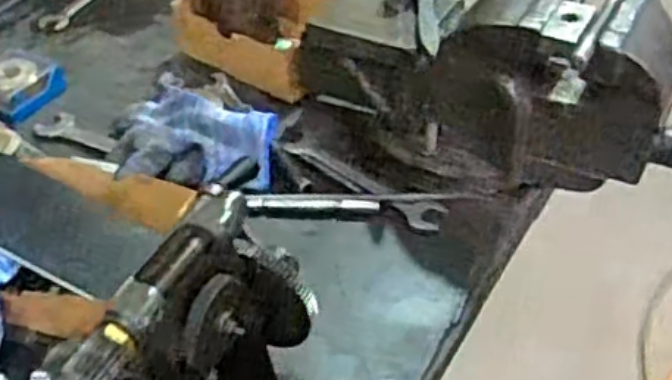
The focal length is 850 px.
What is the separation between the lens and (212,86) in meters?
0.83

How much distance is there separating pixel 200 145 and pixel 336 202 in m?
0.12

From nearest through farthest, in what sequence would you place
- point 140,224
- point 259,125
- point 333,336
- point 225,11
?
1. point 333,336
2. point 140,224
3. point 259,125
4. point 225,11

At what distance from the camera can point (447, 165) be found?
2.364ft

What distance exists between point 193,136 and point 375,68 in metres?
0.16

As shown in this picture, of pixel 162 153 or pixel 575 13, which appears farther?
pixel 162 153

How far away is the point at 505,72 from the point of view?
0.67 meters

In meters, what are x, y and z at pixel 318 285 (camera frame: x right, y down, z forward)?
(-0.013, 0.073, 0.649)

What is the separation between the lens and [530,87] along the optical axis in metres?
0.67

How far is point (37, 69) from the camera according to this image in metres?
0.86

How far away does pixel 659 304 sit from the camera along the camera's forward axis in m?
1.43

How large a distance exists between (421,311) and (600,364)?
2.750ft

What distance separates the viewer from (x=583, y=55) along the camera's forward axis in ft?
1.98

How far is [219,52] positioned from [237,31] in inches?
1.15

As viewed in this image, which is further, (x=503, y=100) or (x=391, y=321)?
(x=503, y=100)

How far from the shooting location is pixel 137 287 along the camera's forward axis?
403 millimetres

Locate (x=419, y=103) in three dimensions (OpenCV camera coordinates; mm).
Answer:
(70, -70, 710)

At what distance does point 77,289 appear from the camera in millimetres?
602

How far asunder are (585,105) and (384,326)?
0.767 feet

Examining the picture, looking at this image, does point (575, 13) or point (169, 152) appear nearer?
point (575, 13)

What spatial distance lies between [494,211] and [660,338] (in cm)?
78.6

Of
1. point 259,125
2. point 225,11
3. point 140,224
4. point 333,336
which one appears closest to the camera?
point 333,336

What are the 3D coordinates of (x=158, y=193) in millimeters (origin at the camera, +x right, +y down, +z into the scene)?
(-138, 4, 664)
